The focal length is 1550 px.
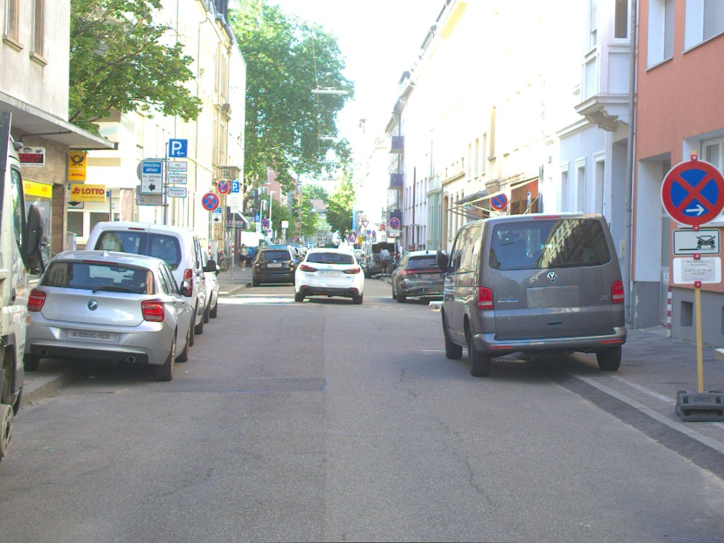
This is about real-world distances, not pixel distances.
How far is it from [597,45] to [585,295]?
60.1 ft

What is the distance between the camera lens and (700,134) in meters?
24.5

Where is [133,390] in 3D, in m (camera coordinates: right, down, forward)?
(-2.49, 1.28, 16.88)

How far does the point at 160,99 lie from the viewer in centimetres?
4510

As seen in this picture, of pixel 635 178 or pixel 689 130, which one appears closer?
pixel 689 130

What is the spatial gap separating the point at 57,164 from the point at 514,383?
543 inches

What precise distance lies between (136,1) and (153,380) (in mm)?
29581

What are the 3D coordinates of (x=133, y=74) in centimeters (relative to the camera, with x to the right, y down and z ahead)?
(-638, -547, 4338)

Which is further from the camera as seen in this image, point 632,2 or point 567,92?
point 567,92

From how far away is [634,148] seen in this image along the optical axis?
3106 centimetres

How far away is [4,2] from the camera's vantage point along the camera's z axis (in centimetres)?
2760

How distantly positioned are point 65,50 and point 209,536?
2676 centimetres

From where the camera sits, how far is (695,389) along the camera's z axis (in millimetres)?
16709

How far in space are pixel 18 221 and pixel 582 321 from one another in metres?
10.1

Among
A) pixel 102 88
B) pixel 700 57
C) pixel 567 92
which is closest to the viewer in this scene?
pixel 700 57

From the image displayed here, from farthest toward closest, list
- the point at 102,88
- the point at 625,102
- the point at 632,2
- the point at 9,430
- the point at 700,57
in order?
the point at 102,88, the point at 632,2, the point at 625,102, the point at 700,57, the point at 9,430

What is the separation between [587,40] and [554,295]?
1922 centimetres

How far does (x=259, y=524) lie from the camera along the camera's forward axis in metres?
8.63

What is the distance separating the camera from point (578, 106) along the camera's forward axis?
38.1m

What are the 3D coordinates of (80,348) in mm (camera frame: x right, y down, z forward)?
(-3073, 835, 16959)

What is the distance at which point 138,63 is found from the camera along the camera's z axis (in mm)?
43694

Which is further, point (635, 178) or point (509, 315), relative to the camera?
point (635, 178)

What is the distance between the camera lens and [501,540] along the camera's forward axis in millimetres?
8357
